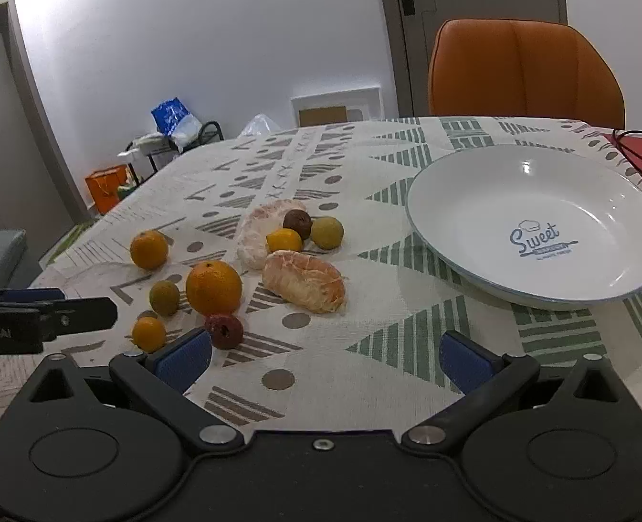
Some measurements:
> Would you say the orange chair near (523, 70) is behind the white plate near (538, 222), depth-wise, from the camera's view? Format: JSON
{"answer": true}
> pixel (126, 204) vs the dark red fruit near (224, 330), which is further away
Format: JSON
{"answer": "pixel (126, 204)"}
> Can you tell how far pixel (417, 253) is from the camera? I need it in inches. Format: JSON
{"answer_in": 10.1}
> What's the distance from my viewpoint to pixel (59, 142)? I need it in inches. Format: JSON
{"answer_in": 82.5}
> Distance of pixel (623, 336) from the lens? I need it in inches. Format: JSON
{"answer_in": 6.2}
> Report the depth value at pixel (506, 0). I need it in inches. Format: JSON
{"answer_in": 44.5}
